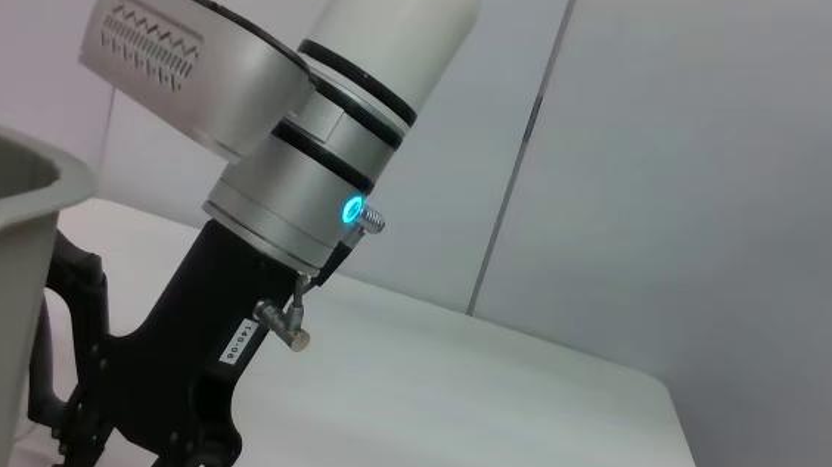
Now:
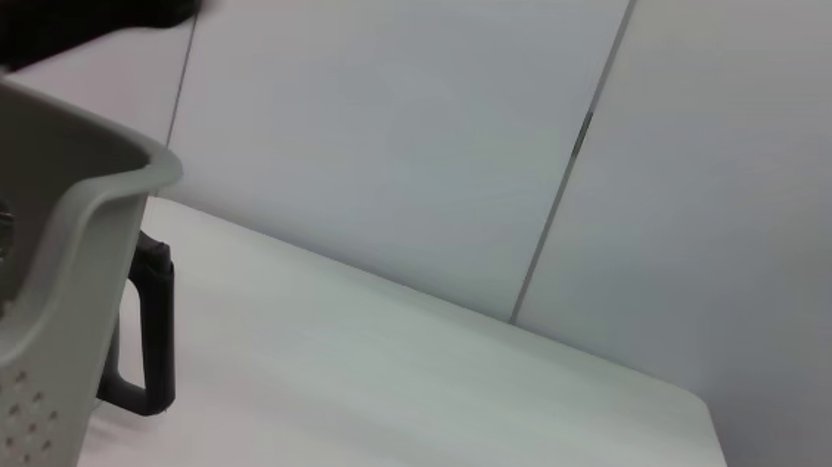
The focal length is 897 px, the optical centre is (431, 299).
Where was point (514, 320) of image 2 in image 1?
[471, 311]
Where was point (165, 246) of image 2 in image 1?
[96, 257]
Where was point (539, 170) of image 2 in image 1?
[490, 157]
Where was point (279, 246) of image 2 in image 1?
hidden
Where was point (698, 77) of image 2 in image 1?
[646, 57]
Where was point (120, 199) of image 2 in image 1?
[22, 222]
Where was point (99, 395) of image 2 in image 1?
[32, 418]
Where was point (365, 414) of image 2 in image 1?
[320, 419]
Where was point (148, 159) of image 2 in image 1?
[57, 174]
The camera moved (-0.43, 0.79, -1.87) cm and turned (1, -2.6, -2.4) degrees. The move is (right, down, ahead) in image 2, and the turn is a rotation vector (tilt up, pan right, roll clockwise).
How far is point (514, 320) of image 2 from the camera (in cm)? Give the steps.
Same point in image 1: (471, 311)
Lens distortion: small
Corrected for the turn = (471, 311) rotated by (-1, 2.6, 2.4) degrees = (511, 329)
Shift in y = 329 - 320 = 9 px, too small to triangulate
Depth by eye: about 88.2 cm
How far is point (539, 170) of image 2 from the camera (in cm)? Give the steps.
Same point in image 1: (490, 157)
Lens distortion: small
Corrected for the turn = (490, 157) rotated by (-1, 2.6, 2.4) degrees = (536, 176)
Shift in y = 176 - 170 = 6 px, too small to triangulate
Depth by eye: about 83.7 cm
